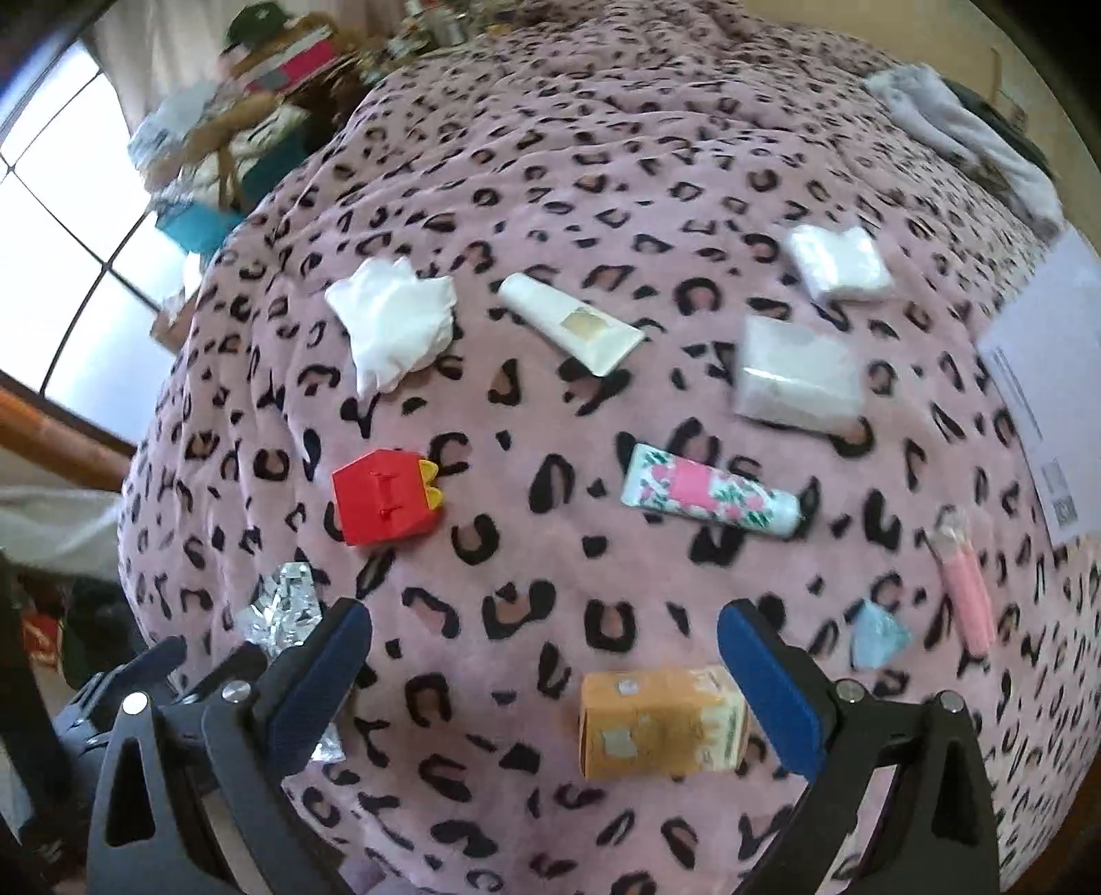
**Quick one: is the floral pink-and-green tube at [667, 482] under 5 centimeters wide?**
yes

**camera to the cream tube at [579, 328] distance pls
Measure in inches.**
about 10.3 inches

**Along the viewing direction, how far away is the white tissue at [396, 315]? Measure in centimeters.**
about 25.9 centimeters

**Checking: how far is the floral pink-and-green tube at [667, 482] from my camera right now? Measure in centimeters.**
about 23.7 centimeters

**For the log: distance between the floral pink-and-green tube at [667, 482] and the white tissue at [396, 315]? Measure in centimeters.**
about 20.5 centimeters

